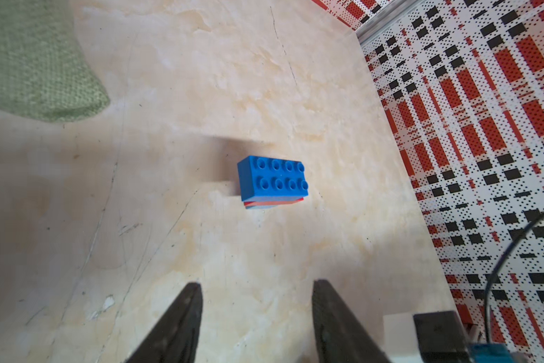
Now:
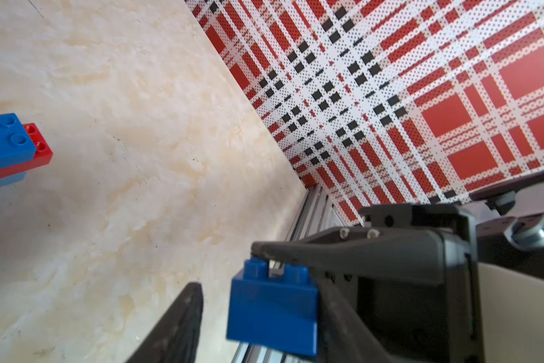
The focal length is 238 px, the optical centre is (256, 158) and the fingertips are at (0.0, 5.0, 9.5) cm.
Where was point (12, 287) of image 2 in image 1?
[249, 300]
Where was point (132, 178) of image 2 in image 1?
[326, 237]
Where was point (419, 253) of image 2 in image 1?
out of view
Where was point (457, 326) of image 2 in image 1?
out of view
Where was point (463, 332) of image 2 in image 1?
out of view
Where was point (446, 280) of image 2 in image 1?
out of view
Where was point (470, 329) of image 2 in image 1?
out of view
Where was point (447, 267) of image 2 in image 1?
out of view
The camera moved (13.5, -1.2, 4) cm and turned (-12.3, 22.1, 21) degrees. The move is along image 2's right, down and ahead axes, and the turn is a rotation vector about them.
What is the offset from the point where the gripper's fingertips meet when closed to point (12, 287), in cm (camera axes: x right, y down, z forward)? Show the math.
Match in image 1: (249, 300)
Lens distortion: small
Corrected for the turn = (249, 300) rotated by (12.3, -22.1, -21) degrees = (201, 253)
Disparity in x = 201 - 12 = 189 px
Pixels from centre = 201 - 256 = -55 px
Depth = (focal length · move right - pixels from centre · move ahead) / disparity = (238 · 13.5 - (-55) · 4) / 189 = (3213 - (-220)) / 189 = 3433 / 189 = 18.2 cm
Right of the camera ≈ -18.7 cm
Down from the camera ≈ 9.3 cm
From the fingertips = (right, down, depth) - fingertips = (-18.7, 9.3, 18.2) - (0.0, 5.0, 9.5) = (-18.7, 4.3, 8.7) cm
Between the fingers? no
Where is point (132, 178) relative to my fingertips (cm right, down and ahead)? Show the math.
Match in image 1: (326, 237)
Lens distortion: small
Corrected for the turn = (326, 237) rotated by (12.3, -22.1, -21) degrees = (246, 170)
Disparity in x = 246 - 132 = 114 px
Pixels from centre = 246 - 256 = -10 px
Depth = (focal length · move right - pixels from centre · move ahead) / disparity = (238 · 13.5 - (-10) · 4) / 114 = (3213 - (-40)) / 114 = 3253 / 114 = 28.5 cm
Right of the camera ≈ -14.8 cm
Down from the camera ≈ 2.2 cm
From the fingertips = (right, down, depth) - fingertips = (-14.8, 2.2, 28.5) - (0.0, 5.0, 9.5) = (-14.8, -2.8, 19.0) cm
Between the fingers? no
